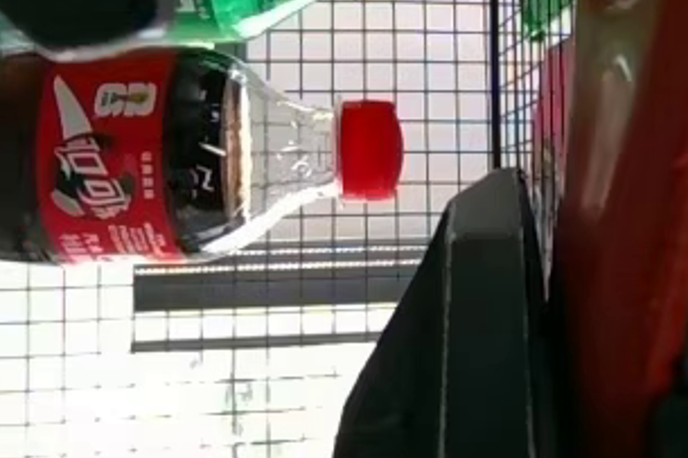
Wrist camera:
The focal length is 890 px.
<question>For a two-finger grasp, how wide is the red cap near (368, 129)?</question>
<answer>approx. 1.7 centimetres</answer>
<question>What's the span of the red cap near (368, 129) along its longest direction?</question>
<answer>approx. 2.8 centimetres</answer>
<question>If I'm looking through this camera, how far away is the red cap near (368, 129)?</question>
<answer>approx. 24.3 centimetres</answer>
